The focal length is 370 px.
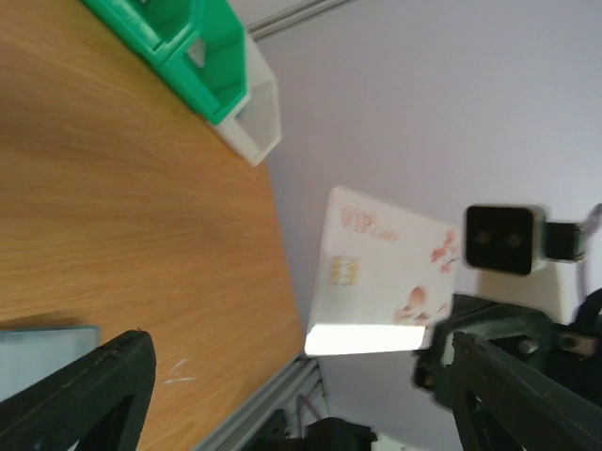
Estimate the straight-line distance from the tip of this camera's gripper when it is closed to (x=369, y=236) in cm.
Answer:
5.0

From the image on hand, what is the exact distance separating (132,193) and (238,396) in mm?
291

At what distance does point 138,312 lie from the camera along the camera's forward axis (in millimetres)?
353

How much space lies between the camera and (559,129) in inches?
24.57

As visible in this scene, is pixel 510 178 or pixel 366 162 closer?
pixel 510 178

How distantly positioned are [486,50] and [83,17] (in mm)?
647

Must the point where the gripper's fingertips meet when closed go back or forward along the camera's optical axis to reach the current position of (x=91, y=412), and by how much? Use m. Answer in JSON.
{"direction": "back", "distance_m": 0.020}

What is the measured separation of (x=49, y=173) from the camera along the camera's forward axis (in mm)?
299

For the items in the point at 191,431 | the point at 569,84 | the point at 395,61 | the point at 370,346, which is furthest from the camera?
the point at 395,61

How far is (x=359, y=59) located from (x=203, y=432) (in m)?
0.700

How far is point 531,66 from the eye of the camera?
0.643 metres

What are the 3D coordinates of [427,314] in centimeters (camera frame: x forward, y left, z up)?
(15.4, -5.4, -3.8)

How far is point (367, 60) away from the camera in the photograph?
742mm

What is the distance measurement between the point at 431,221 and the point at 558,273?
0.398 feet

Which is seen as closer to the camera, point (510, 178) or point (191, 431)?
point (191, 431)

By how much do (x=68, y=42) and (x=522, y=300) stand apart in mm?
436

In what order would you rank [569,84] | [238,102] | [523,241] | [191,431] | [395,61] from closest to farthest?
1. [523,241]
2. [191,431]
3. [238,102]
4. [569,84]
5. [395,61]

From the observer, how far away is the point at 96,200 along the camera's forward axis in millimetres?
337

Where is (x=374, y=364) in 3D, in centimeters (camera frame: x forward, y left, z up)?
(72.9, -15.3, -28.1)

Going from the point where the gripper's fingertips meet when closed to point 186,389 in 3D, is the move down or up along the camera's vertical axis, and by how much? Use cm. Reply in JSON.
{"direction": "down", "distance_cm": 14.4}

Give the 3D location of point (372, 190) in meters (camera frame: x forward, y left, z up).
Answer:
(0.724, -0.147, 0.064)

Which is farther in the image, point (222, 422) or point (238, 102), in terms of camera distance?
point (238, 102)

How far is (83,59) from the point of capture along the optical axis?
360 millimetres

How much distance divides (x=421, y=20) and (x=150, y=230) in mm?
649

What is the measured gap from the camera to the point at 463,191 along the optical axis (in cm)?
67.2

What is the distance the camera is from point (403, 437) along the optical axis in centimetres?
70.5

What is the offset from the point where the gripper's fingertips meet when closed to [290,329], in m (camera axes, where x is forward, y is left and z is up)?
(0.585, 0.015, -0.163)
